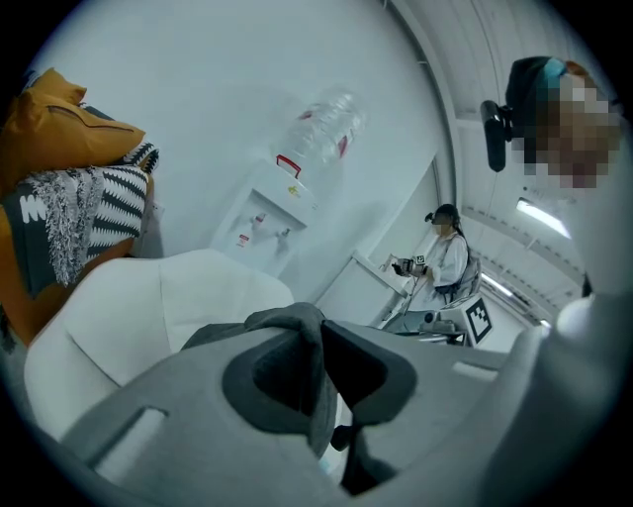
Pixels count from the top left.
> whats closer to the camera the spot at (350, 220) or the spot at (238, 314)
The spot at (238, 314)
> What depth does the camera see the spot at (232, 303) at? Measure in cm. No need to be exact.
38 cm
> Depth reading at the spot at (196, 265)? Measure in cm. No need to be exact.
33 cm
